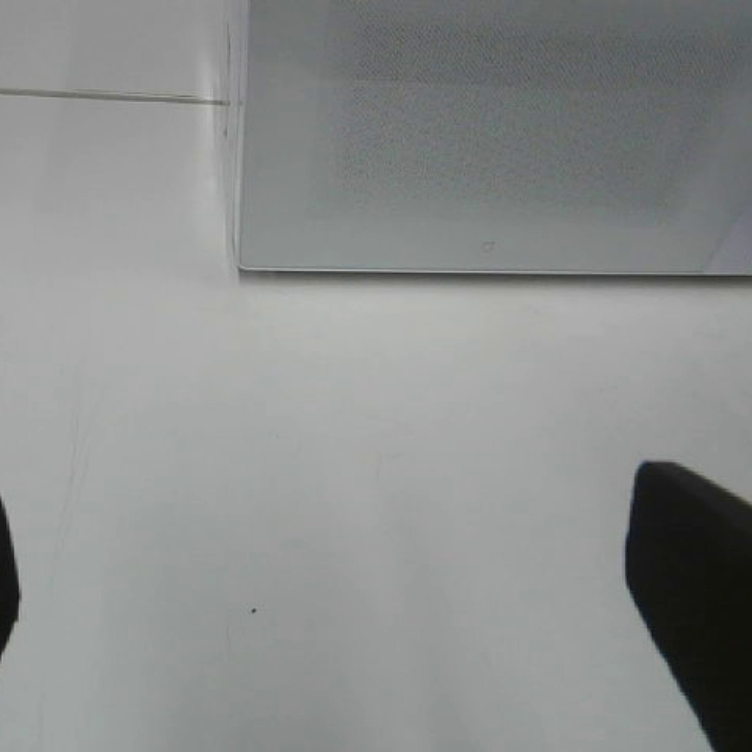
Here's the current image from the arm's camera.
how far to the microwave at (505, 137) from gripper tips in each direction
Report lengths in cm. Answer in a sentence.
Answer: Relative to the gripper's fingertips, the microwave at (505, 137) is positioned 11.5 centimeters to the right, 2.1 centimeters up and 38.3 centimeters forward.
